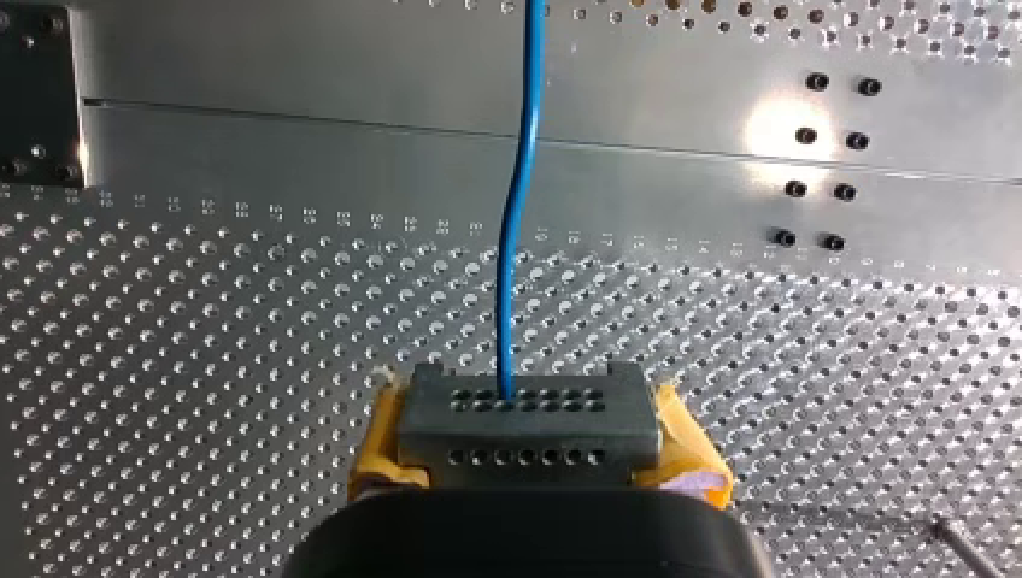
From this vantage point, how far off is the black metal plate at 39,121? 41.5 cm
